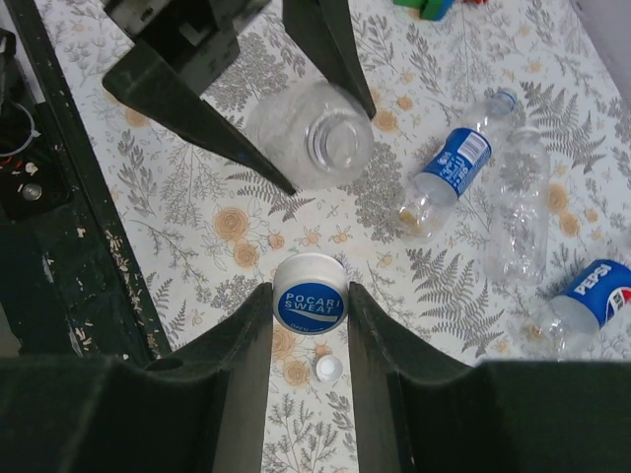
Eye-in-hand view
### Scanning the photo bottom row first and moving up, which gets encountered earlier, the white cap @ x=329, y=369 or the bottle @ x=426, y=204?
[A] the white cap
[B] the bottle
A

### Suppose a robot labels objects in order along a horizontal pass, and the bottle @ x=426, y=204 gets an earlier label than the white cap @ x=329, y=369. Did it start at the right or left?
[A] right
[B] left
A

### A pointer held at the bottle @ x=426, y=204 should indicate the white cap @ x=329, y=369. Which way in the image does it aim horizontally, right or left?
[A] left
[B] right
A

